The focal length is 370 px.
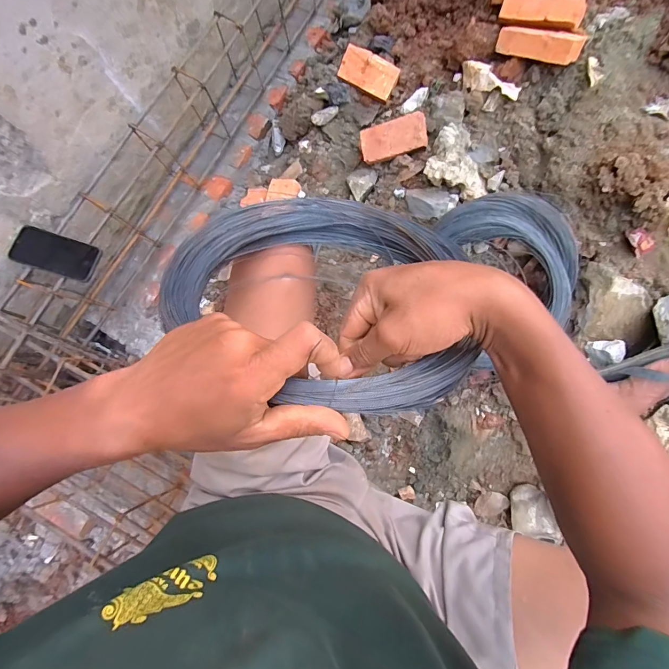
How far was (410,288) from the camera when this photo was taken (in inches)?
9.93

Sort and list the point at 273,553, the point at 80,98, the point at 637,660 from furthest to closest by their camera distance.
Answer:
1. the point at 80,98
2. the point at 273,553
3. the point at 637,660

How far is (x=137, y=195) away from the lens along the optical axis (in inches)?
37.15

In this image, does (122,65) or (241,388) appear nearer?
(241,388)

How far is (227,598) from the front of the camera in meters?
0.246

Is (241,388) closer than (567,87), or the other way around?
(241,388)

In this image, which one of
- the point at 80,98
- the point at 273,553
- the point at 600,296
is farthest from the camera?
the point at 80,98

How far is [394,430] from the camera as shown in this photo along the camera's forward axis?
2.775 feet

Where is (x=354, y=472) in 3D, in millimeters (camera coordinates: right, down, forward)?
(30, 200, 537)

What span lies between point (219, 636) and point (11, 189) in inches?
33.41

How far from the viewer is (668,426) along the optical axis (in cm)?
63.8

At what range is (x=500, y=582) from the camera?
42.4 centimetres

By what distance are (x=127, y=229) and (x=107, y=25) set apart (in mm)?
413

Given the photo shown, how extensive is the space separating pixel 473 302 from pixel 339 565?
0.929ft

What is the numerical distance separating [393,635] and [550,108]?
3.079 feet

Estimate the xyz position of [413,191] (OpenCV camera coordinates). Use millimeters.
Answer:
(178, -317, 819)

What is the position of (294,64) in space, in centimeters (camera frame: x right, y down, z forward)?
(-10.9, -76.8, 106.3)

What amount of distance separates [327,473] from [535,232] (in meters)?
0.570

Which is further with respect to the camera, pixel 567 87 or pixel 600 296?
pixel 567 87

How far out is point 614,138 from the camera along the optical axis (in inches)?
26.56

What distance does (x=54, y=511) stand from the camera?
770 mm

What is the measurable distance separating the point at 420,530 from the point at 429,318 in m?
0.385

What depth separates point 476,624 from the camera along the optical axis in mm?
407
